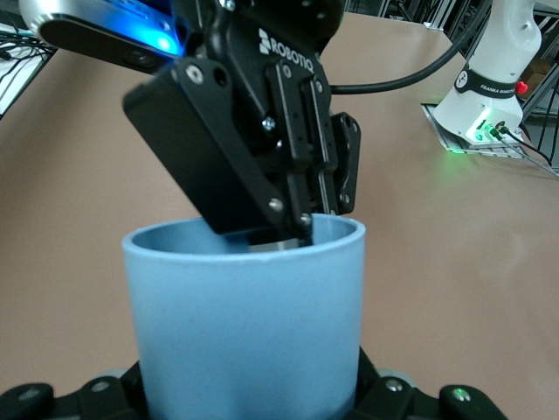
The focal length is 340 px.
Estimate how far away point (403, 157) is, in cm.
73.7
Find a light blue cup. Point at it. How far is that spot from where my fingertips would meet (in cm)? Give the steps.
Where the fingertips would meet: pixel (260, 342), depth ≈ 16.4 cm
Light blue cup: pixel (247, 336), depth ≈ 8.5 cm
Forward = object depth - fingertip depth = 8.5 - 16.4 = -7.9 cm
Right of the fingertips ≈ 0.2 cm
Down from the fingertips ≈ -3.1 cm
Total distance = √(forward² + right² + down²) = √((-7.9)² + 0.2² + (-3.1)²) = 8.5 cm
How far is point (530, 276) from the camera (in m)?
0.573
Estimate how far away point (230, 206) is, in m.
0.114
